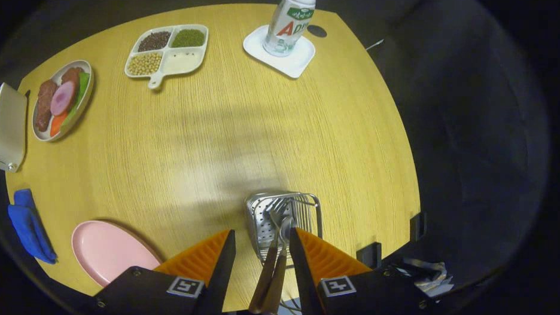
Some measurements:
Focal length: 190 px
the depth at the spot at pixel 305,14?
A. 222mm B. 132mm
A
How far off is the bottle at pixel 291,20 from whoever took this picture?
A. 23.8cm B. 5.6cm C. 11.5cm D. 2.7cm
A
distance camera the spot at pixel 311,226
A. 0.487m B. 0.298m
B
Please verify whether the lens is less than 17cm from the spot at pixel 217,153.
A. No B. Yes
A
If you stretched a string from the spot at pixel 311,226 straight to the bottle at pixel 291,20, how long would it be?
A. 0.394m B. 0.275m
A
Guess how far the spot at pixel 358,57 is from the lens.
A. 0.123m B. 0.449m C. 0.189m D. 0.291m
B
